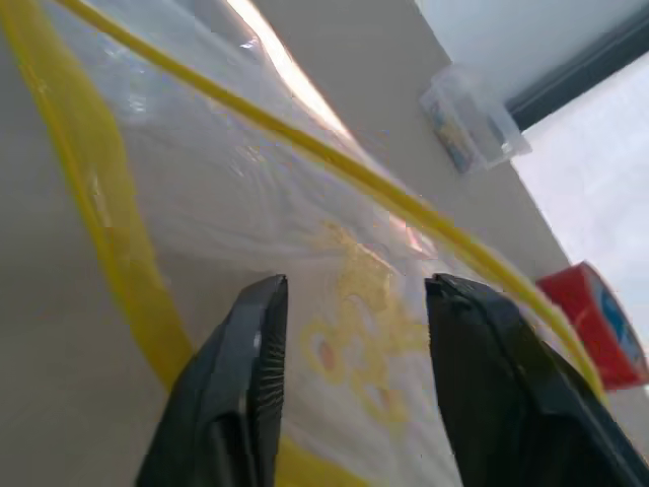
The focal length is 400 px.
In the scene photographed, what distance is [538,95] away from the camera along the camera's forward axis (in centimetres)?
79.1

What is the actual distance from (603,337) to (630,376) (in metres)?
0.04

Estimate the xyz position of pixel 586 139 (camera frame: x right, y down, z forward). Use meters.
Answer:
(0.501, -0.192, 0.736)

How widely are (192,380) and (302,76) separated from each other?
0.24 metres

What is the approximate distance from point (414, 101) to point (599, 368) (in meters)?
0.31

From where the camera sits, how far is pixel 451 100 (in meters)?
0.41

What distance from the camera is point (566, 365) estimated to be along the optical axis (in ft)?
0.21

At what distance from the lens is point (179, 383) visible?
6.4 centimetres

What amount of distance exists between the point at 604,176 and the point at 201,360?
85.9 cm

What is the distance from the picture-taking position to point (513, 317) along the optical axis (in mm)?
73

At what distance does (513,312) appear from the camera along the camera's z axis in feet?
0.24

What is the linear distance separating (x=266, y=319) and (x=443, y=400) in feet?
0.15

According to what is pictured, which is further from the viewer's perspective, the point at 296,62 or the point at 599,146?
the point at 599,146

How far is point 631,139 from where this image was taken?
691 millimetres

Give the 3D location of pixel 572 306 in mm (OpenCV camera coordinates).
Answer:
(237, 59, 369)

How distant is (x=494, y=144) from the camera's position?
0.42 m

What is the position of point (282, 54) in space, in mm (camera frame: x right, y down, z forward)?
(-23, -125, 264)

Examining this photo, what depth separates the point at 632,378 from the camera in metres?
0.36

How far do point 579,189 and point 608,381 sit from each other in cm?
50.1
